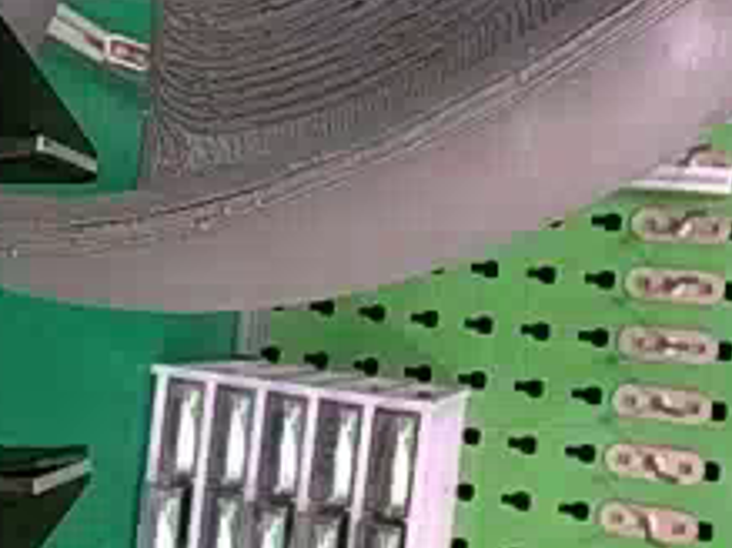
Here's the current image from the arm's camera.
Input: If I'm looking through this camera, how far away is the spot at pixel column 596, row 499 in cm?
Output: 55.1
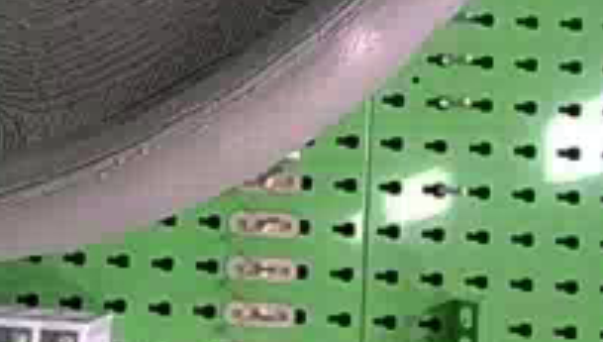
Input: If I'm looking through this camera, how far away is the spot at pixel column 369, row 304 in cm?
Output: 67.0
